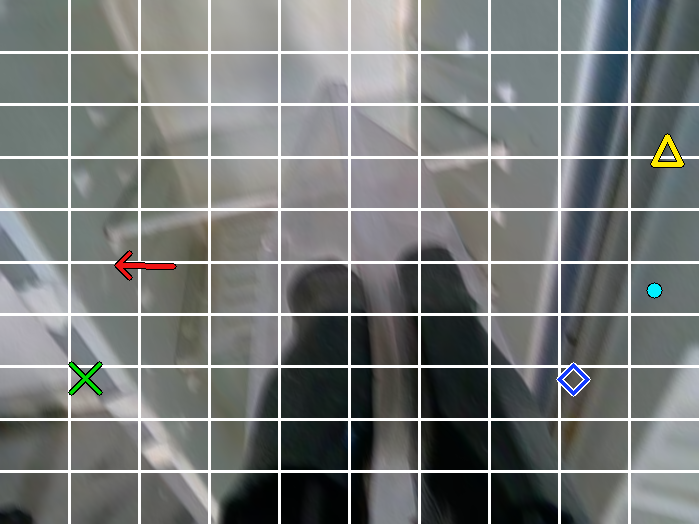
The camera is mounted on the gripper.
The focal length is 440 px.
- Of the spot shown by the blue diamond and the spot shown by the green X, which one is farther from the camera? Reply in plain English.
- The spot shown by the blue diamond, by depth.
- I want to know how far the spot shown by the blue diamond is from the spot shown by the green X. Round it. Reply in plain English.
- It comes to 0.45 m.
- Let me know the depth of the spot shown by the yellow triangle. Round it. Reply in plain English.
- Looks like 0.27 m.
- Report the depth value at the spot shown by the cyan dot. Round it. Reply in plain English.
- It's 0.30 m away.
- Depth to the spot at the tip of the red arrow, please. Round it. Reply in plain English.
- Roughly 0.40 m from the viewpoint.
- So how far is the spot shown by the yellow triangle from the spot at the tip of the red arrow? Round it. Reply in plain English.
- About 0.44 m apart.
